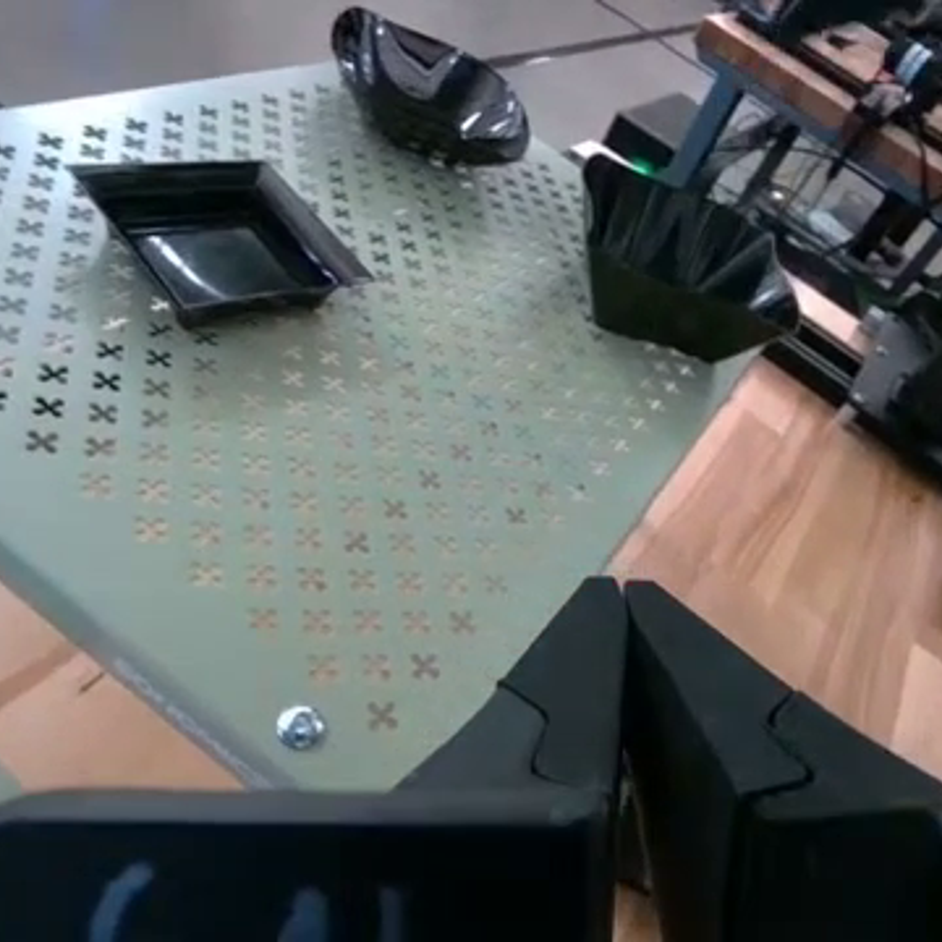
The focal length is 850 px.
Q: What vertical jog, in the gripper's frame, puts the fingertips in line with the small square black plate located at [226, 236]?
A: Up 0.038 metres
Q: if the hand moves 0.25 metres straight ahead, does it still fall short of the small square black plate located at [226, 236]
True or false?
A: False
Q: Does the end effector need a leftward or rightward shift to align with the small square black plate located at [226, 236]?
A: left
